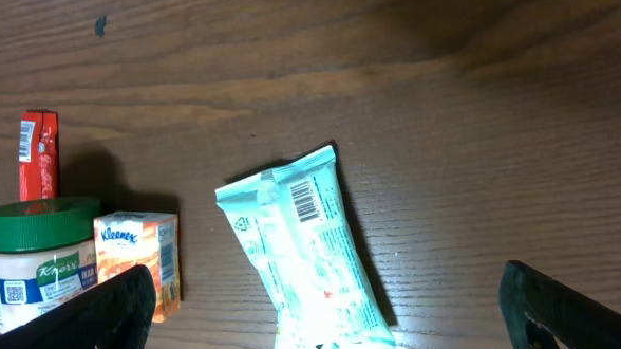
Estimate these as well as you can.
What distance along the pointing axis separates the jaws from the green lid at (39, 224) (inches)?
approximately 4 in
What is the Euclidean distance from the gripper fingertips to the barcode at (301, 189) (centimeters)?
approximately 12 cm
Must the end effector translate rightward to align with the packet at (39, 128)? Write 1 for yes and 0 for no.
0
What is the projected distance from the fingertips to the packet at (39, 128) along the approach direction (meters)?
approximately 0.19 m
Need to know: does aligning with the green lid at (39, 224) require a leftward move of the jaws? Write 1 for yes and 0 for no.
1
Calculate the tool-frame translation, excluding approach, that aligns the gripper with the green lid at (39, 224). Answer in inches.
7 in left / 2 in down
